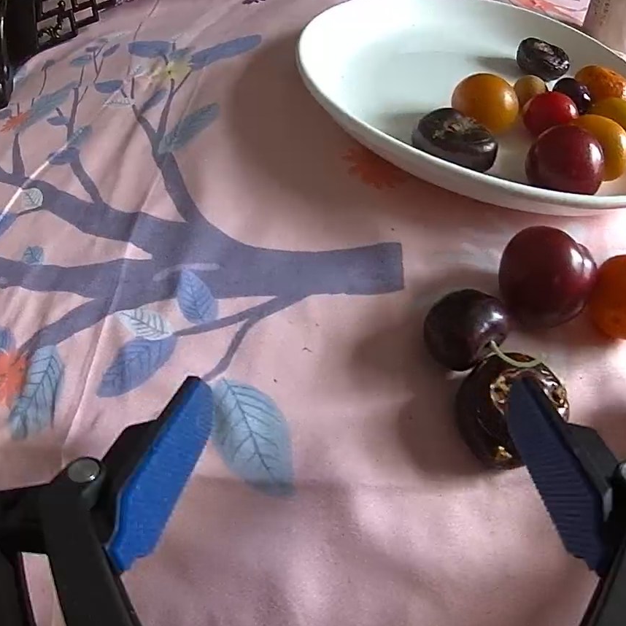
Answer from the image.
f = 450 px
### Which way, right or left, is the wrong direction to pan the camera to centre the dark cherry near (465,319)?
left

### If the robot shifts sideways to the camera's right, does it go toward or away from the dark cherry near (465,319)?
toward

